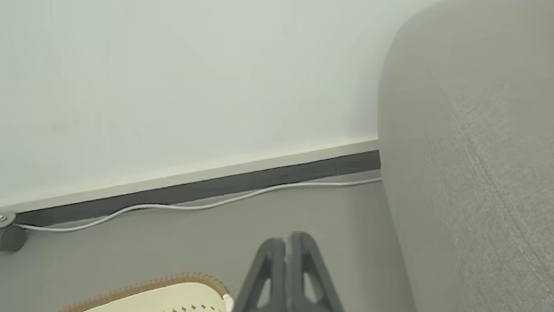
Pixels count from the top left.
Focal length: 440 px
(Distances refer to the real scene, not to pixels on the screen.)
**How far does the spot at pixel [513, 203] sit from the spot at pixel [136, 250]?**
735mm

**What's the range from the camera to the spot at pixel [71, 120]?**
835mm

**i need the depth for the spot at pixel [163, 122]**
839mm

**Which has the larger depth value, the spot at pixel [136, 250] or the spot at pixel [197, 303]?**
the spot at pixel [136, 250]

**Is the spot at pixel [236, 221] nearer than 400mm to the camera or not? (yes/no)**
no

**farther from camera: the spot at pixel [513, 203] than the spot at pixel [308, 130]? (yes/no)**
no

